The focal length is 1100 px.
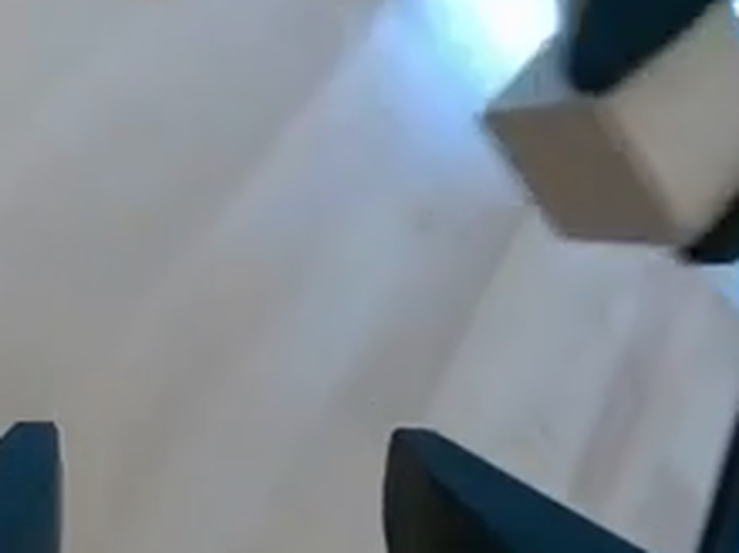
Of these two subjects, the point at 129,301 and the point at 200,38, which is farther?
the point at 200,38

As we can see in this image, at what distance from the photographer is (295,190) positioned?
543 millimetres

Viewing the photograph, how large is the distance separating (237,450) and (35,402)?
0.096m

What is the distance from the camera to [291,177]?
21.39 inches

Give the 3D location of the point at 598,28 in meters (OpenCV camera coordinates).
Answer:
(0.033, -0.038, 0.178)

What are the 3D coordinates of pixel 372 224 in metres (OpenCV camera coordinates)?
(-0.001, -0.026, 0.569)

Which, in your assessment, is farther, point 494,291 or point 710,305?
point 710,305

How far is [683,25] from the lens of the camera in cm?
17.6

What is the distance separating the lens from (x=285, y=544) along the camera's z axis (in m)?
0.469

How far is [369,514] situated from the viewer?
0.506 meters

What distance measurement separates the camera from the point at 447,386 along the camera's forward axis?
56.8 centimetres

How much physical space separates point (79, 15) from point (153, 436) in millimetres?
197

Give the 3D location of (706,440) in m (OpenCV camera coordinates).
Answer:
(0.191, 0.096, 0.699)

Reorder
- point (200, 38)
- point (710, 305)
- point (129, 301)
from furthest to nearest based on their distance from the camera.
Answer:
point (710, 305)
point (200, 38)
point (129, 301)

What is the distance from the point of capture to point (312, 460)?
49.4cm

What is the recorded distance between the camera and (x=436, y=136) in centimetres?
62.8

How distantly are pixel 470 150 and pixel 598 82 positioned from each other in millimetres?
474

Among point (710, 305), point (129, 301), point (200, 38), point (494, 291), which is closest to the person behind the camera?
point (129, 301)

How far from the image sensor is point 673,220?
180 mm

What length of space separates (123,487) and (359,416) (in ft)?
0.438

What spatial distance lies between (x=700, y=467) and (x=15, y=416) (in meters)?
0.430
